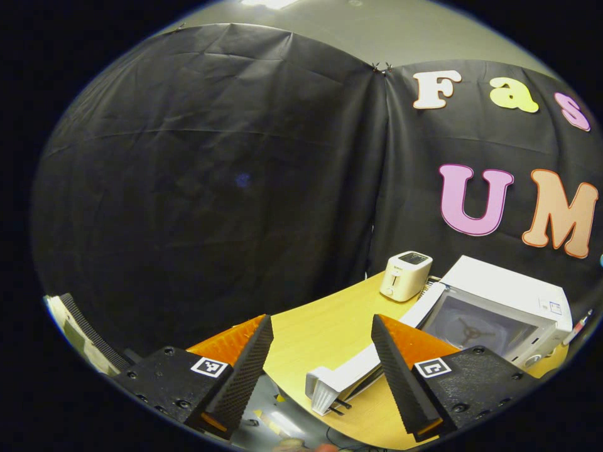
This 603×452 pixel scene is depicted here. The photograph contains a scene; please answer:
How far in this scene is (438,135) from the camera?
2.094ft

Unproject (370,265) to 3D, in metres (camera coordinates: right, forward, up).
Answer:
(0.349, 0.964, -0.229)

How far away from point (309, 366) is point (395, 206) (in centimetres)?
80.6

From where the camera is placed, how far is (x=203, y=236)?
1.870 ft

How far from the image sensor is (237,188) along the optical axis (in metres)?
0.60

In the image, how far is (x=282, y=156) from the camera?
2.129ft

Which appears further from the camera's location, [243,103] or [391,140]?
[391,140]

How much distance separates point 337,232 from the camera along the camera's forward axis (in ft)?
2.76

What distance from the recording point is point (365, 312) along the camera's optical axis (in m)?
0.55

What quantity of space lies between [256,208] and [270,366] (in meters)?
0.52

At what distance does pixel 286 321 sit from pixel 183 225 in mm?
435

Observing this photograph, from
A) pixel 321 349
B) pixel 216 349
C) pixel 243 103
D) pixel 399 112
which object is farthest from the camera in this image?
pixel 399 112

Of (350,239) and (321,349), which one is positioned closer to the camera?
(321,349)

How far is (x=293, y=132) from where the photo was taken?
0.65 m

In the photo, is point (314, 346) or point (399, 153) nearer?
point (314, 346)

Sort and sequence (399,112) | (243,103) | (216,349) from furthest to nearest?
1. (399,112)
2. (243,103)
3. (216,349)

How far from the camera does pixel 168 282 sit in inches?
20.69

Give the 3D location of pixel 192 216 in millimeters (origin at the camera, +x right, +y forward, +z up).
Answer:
(-330, 543, 34)

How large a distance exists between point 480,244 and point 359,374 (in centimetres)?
71.8

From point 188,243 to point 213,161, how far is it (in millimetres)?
291

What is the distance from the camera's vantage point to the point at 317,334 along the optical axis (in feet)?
1.48

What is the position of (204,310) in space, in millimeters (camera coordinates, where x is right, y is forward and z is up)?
(-357, 600, -335)

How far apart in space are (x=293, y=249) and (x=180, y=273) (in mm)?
415
